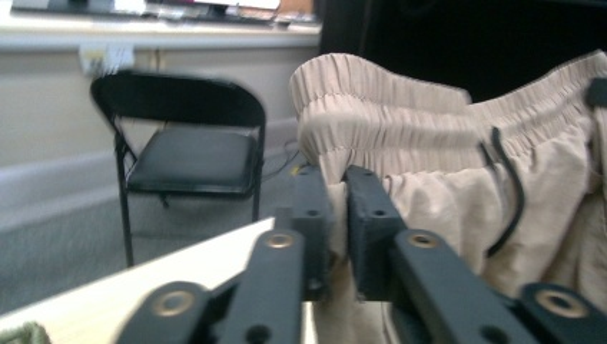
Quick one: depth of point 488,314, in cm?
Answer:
About 5.0 cm.
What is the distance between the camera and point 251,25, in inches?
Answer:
About 63.1 in.
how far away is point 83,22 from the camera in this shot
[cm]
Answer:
About 115.2 cm.
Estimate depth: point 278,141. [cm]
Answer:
About 198.7 cm.
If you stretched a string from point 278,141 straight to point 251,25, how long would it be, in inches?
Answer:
About 27.2 in.
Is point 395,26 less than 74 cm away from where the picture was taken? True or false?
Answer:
False.
